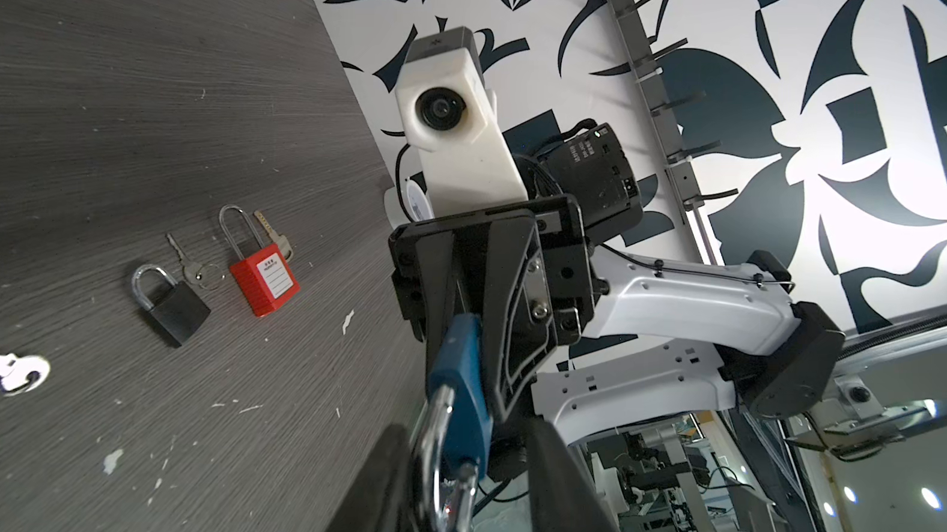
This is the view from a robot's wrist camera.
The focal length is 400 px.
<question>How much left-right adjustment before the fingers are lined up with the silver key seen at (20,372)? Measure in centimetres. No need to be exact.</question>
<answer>It comes to 21 centimetres to the left.</answer>
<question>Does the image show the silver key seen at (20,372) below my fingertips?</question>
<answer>No.</answer>
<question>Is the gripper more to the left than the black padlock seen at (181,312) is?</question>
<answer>No</answer>
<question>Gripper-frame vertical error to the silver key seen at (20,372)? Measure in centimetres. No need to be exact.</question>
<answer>The gripper's vertical error to the silver key seen at (20,372), expressed in its own frame, is 6 centimetres down.</answer>
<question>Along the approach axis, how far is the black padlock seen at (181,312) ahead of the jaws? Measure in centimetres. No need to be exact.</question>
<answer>It's 15 centimetres.</answer>
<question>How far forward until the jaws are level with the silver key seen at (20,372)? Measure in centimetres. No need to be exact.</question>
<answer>8 centimetres more.</answer>
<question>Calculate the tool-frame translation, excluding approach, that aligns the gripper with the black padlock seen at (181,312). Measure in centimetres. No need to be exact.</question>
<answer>It's 18 centimetres to the left and 8 centimetres down in the gripper's frame.</answer>
